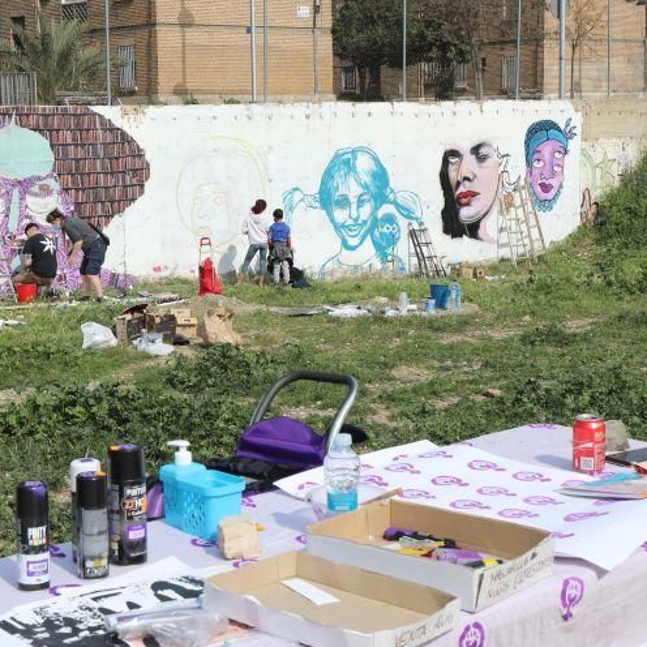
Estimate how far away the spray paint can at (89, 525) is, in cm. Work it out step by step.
Opposite edges: (91, 470), (91, 580)
Physical span: about 28.2 cm
Apparent span = 580 - 470 = 110 px
Focal length: about 1300 px
Distance from the camera = focal length * physical span / apparent span = 1300 * 28.2 / 110 = 333.3 cm
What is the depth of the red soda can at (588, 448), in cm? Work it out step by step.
Opposite edges: (588, 414), (588, 474)
Physical span: about 20.0 cm
Apparent span = 474 - 414 = 60 px
Distance from the camera = focal length * physical span / apparent span = 1300 * 20.0 / 60 = 433.3 cm
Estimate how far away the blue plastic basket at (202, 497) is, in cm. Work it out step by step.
Opposite edges: (161, 483), (245, 483)
Physical span: about 23.7 cm
Apparent span = 245 - 161 = 84 px
Distance from the camera = focal length * physical span / apparent span = 1300 * 23.7 / 84 = 366.8 cm
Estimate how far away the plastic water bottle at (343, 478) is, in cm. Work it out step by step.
Opposite edges: (337, 432), (346, 512)
Physical span: about 23.9 cm
Apparent span = sqrt((346 - 337)^2 + (512 - 432)^2) = 81 px
Distance from the camera = focal length * physical span / apparent span = 1300 * 23.9 / 81 = 383.6 cm
